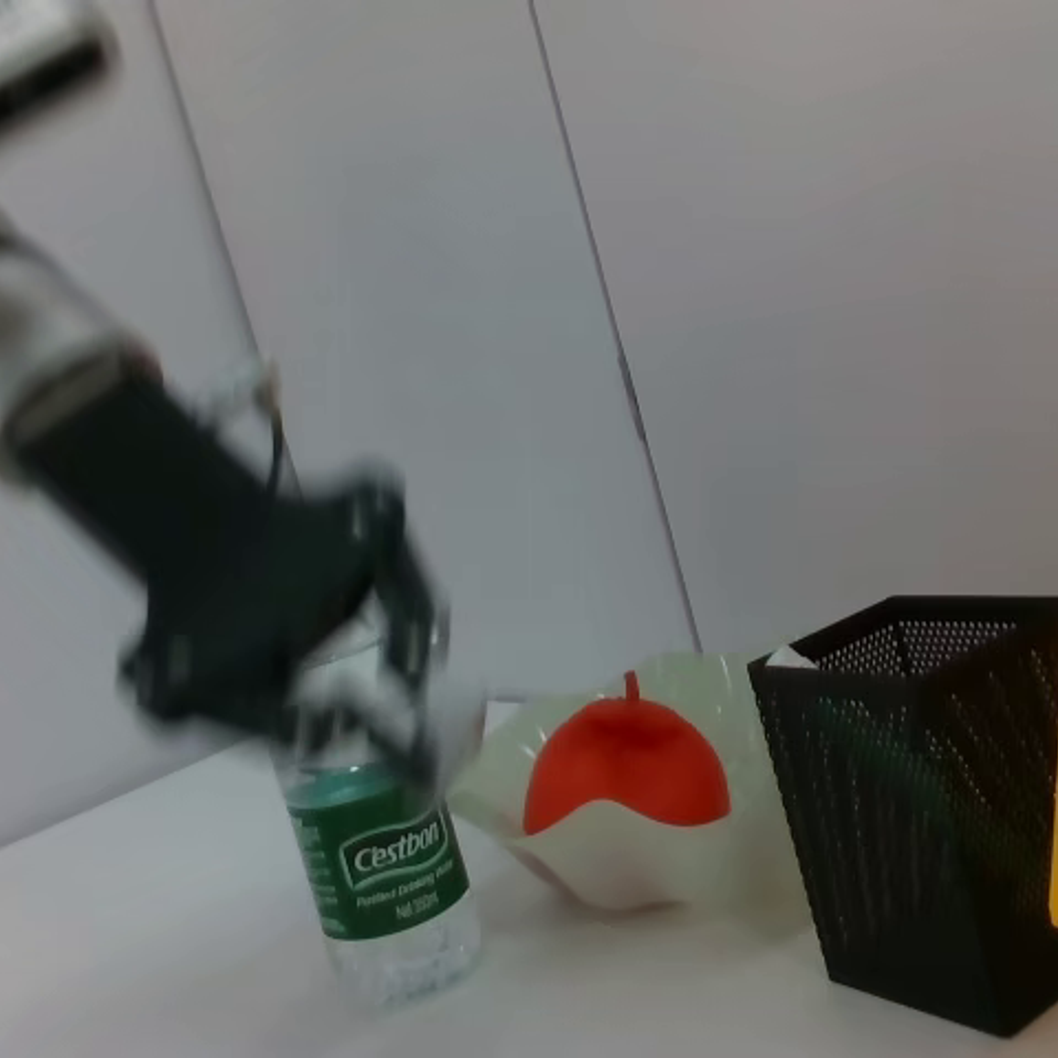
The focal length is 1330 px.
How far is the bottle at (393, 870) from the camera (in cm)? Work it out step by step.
Real size ≈ 5.5 cm
Opposite edges: (314, 893), (458, 853)
Size in pixels = √((458 - 314)² + (893 - 853)²) = 149 px
Distance from the camera = focal length · real size / size in pixels = 1330 · 5.5 / 149 = 49.1 cm
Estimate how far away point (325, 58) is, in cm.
84.0
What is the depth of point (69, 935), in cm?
68.1
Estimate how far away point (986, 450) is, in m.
0.58
